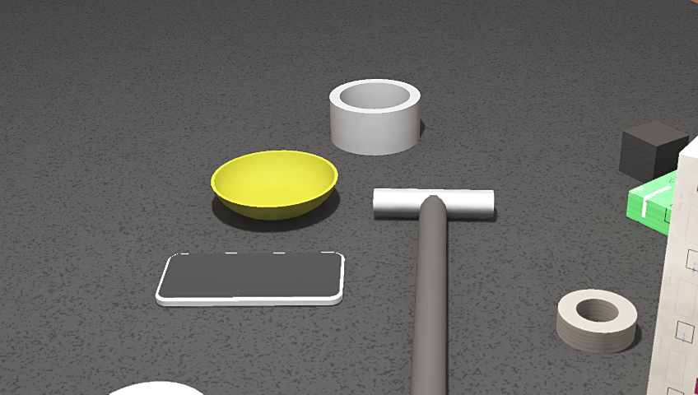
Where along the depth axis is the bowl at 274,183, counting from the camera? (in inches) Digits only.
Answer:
40.0
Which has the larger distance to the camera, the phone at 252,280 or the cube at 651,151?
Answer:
cube
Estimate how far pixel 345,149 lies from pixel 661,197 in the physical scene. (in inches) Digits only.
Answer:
13.2
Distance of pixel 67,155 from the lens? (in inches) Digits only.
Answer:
43.4
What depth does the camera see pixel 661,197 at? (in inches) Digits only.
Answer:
36.3
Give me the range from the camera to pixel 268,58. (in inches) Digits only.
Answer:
53.4
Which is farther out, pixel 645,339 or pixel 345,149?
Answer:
pixel 345,149
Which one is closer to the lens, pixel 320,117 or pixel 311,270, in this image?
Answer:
pixel 311,270
